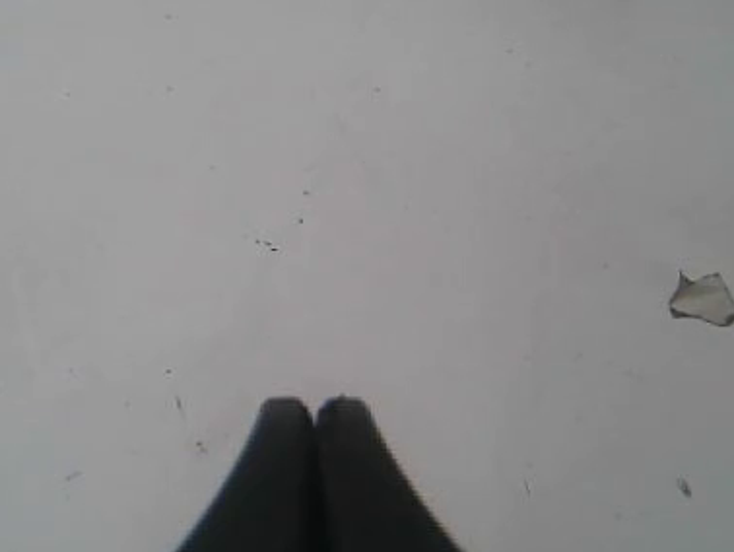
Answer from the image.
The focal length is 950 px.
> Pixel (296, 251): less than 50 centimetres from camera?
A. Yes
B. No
A
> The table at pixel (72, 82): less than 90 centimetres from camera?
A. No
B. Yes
B
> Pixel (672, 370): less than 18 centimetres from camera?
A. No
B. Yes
A
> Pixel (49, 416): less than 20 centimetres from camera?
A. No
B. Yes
A
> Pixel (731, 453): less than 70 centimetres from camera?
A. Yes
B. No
A
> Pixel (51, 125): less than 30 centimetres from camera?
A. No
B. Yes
A
